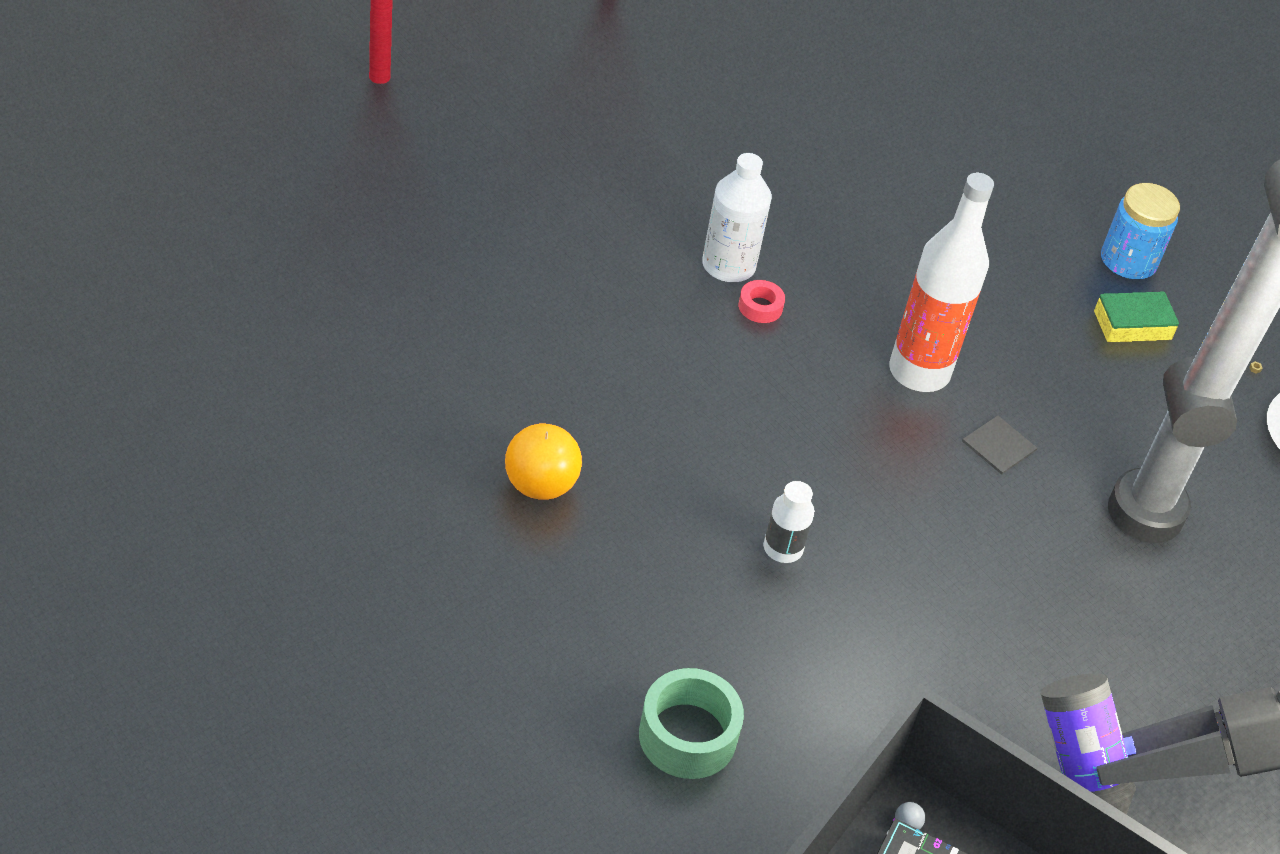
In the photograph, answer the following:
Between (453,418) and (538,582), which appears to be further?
(453,418)

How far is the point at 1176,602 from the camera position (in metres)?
2.219

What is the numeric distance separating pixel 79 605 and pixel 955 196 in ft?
4.079

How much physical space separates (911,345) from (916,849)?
2.145 feet

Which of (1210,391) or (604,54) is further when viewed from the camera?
(604,54)

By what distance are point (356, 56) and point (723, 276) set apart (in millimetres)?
610

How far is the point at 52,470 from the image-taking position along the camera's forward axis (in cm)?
216.2

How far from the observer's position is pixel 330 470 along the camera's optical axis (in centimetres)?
220.6

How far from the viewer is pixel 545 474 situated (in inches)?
85.00

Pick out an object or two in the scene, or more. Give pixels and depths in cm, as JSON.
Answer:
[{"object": "sponge", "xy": [1136, 316], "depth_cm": 247.2}, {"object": "bottle", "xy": [944, 295], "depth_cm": 226.9}]

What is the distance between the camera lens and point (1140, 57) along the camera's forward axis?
287.6cm

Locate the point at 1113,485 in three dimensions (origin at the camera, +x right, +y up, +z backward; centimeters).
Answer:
(55.0, -6.8, -232.4)

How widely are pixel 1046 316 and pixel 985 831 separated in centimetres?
75.7

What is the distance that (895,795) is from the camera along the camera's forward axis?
201.0 centimetres

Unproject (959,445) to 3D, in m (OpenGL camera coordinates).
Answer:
(0.373, -0.022, -2.338)

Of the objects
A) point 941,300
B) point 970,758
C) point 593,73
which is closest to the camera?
point 970,758

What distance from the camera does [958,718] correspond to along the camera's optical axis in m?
1.938

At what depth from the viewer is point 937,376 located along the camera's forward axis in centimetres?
237.0
